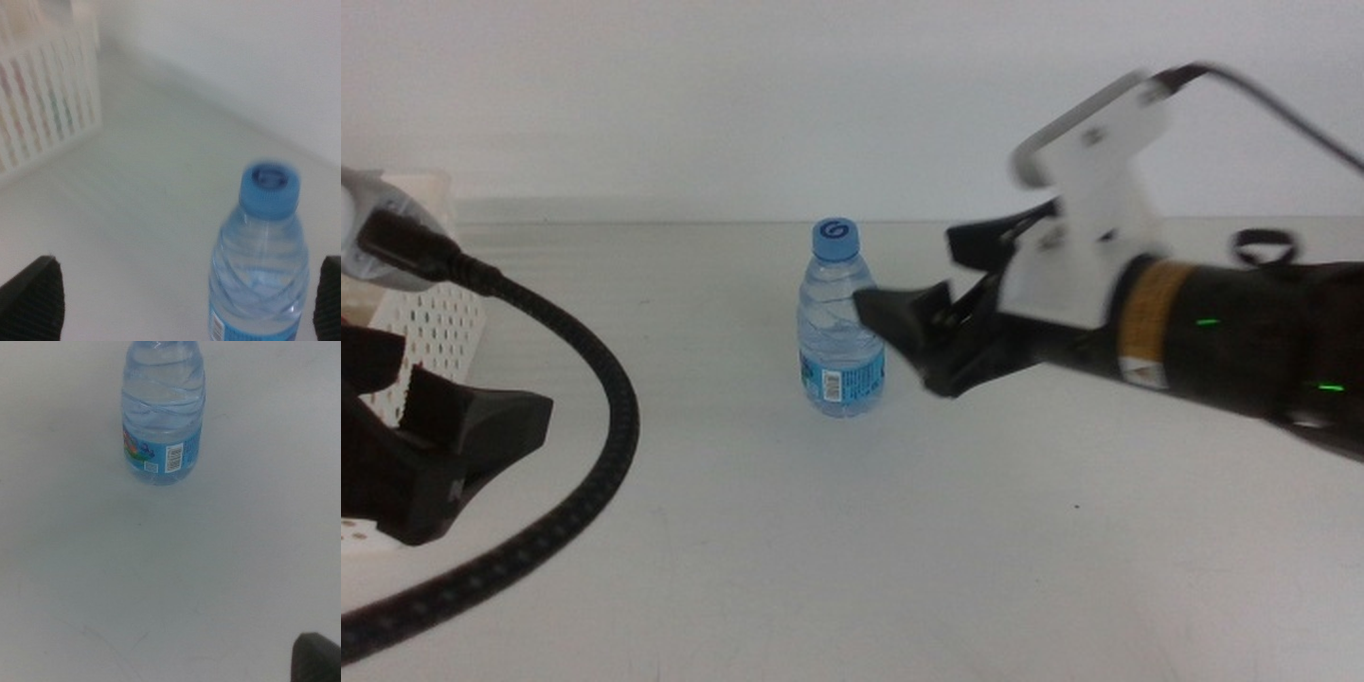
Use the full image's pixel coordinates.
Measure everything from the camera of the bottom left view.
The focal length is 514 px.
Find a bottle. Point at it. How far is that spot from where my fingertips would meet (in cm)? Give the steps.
Where the fingertips would meet: pixel (139, 678), depth ≈ 11.9 cm
Bottle: pixel (164, 410), depth ≈ 37.4 cm
Forward = object depth - fingertip depth = 37.4 - 11.9 = 25.5 cm
Right of the fingertips ≈ 2.6 cm
Down from the fingertips ≈ -12.9 cm
Total distance = √(forward² + right² + down²) = √(25.5² + 2.6² + (-12.9)²) = 28.7 cm
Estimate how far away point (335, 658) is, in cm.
10.2
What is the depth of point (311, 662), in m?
0.108
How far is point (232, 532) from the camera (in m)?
0.427
